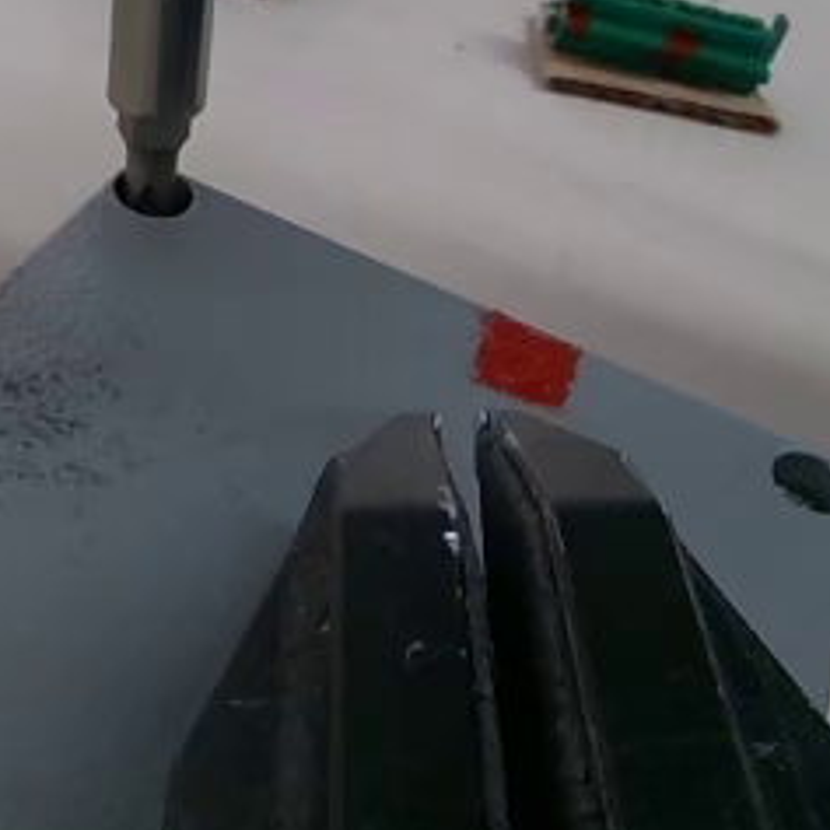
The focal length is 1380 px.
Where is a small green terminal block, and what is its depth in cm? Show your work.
Pixel: (642, 33)
Opposite edges: (544, 11), (773, 58)
Size in the image = √((773 - 544)² + (58 - 11)²) = 234 px
Physical size ≈ 5.0 cm
Distance = focal length · physical size / size in the image = 1380 · 5.0 / 234 = 29.5 cm
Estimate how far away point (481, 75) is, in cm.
27.6
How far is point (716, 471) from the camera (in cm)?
12.2
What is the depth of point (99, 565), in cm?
10.2
